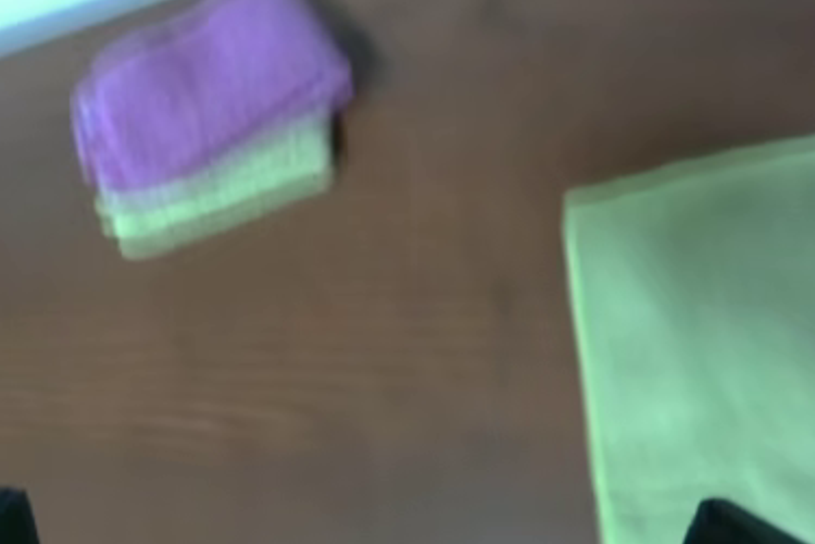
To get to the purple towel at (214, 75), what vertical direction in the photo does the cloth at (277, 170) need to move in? Up.
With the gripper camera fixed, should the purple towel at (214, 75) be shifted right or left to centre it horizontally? Right.
